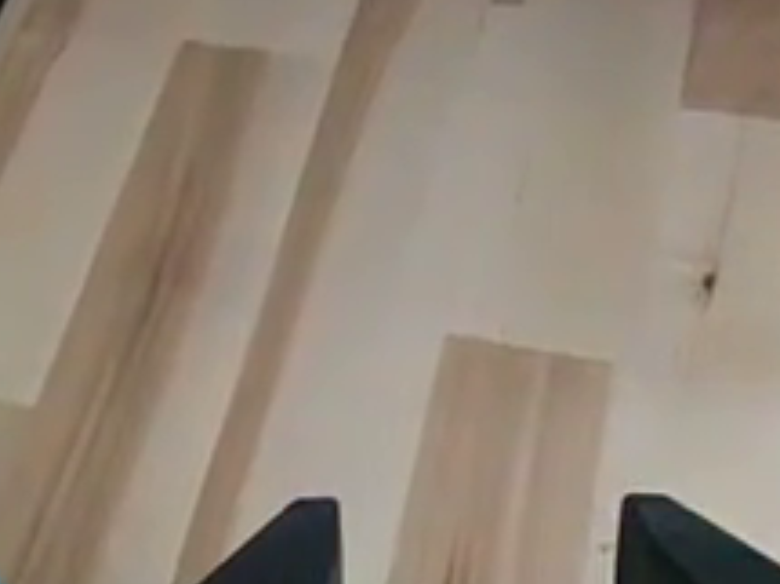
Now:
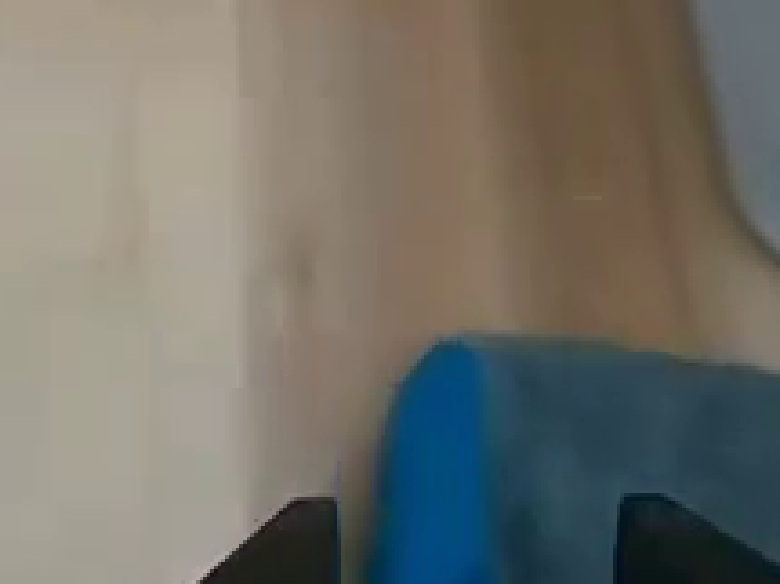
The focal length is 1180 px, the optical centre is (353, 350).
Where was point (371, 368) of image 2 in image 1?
out of view
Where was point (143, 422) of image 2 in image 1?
out of view
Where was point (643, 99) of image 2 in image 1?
out of view
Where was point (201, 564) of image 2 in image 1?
out of view
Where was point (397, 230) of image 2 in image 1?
out of view
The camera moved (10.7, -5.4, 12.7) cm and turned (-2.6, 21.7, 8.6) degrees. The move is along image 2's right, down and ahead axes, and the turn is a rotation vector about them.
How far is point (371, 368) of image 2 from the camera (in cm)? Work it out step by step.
In image 1: out of view, so can't triangulate
Depth by eye ≈ 18.9 cm
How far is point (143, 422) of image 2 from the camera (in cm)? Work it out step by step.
In image 1: out of view, so can't triangulate
Depth by eye ≈ 17.7 cm
